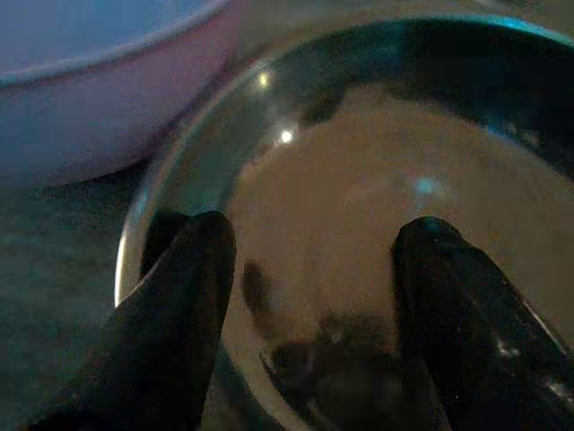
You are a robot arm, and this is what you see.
[request] Please report the distance between the lens and the spot at (185, 329). (in inches) Tell me briefly.
[reply] Approximately 2.5 inches.
[request] Find a lilac bowl and give the pixel.
[reply] (99, 100)
[request] what is distance of the spot at (302, 138) to the camera
(in inches) Tell me briefly.
[reply] Around 5.0 inches.
